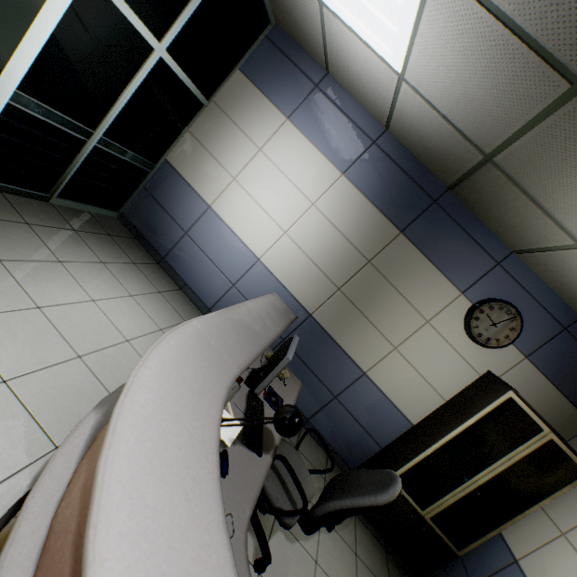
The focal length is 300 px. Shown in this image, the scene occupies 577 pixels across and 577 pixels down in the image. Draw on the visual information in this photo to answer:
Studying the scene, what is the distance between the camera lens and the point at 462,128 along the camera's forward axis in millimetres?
2448

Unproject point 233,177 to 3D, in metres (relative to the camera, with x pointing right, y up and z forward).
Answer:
(-0.73, 1.47, 3.95)

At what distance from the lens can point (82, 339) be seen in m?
2.34

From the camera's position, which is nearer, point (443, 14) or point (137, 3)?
point (443, 14)

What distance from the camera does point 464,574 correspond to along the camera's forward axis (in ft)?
10.0

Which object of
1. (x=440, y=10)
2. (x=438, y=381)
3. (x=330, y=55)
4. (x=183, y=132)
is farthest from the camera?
(x=183, y=132)

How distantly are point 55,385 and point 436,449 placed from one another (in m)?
3.50

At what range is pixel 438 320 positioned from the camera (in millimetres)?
3579

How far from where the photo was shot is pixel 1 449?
4.86 feet

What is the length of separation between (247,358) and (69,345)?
5.28 ft

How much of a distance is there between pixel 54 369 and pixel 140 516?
187cm

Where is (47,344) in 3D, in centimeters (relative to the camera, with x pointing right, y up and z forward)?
(-170, -40, 208)

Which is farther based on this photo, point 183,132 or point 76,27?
point 183,132

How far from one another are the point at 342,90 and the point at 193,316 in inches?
132

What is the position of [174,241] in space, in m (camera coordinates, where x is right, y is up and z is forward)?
(-1.61, 0.66, 4.18)

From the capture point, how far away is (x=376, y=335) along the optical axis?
3730 millimetres

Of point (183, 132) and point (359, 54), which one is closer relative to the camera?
point (359, 54)

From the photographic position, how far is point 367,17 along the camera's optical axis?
7.68ft

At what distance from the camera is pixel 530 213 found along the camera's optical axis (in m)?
2.58

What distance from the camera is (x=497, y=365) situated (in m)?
3.49

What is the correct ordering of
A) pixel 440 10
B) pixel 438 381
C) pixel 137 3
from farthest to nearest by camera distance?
1. pixel 438 381
2. pixel 137 3
3. pixel 440 10

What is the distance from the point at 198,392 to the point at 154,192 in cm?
392

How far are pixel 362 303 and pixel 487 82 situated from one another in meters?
2.38
